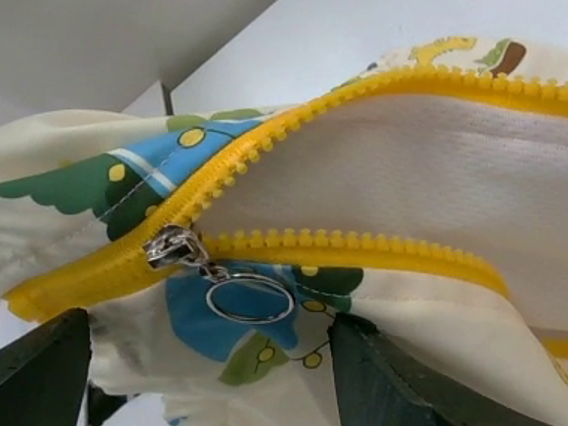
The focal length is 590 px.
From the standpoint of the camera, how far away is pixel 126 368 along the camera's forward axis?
155 mm

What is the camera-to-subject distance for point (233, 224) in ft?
0.422

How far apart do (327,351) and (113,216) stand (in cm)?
6.9

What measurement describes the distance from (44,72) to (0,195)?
2.030ft

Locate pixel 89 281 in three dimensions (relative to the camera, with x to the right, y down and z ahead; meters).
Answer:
(-0.045, 0.016, 0.131)

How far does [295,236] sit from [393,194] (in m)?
0.026

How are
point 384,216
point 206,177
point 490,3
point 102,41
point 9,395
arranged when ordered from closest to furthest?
point 9,395 → point 206,177 → point 384,216 → point 490,3 → point 102,41

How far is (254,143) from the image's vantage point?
0.385ft

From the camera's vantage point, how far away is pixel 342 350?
13.7 centimetres

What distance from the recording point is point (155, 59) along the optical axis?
70.8 cm

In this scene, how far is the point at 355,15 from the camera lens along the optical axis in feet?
1.833

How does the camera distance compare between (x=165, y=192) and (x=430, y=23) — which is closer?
(x=165, y=192)

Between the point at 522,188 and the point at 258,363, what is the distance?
0.262ft

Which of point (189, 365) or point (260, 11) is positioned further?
point (260, 11)

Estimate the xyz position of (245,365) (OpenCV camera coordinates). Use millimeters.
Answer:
(-11, 42, 159)

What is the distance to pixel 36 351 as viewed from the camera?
0.106 meters

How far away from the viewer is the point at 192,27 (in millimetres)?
691

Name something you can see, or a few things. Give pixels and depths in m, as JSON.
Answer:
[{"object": "yellow zipper", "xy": [369, 246], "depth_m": 0.132}]
